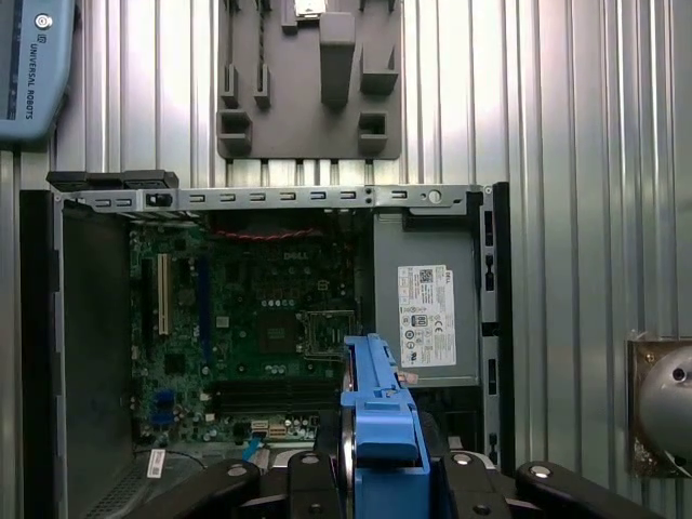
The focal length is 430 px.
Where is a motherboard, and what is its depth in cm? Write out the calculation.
Location: (243, 316)
Endpoints: (133, 333), (356, 332)
Size in the image = √((356 − 133)² + (333 − 332)²) = 223 px
Physical size ≈ 24.2 cm
Distance from the camera = focal length × physical size ÷ size in the image = 430 × 24.2 ÷ 223 = 46.7 cm
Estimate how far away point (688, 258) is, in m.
0.503
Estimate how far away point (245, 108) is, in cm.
47.9
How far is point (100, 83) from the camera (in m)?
0.482
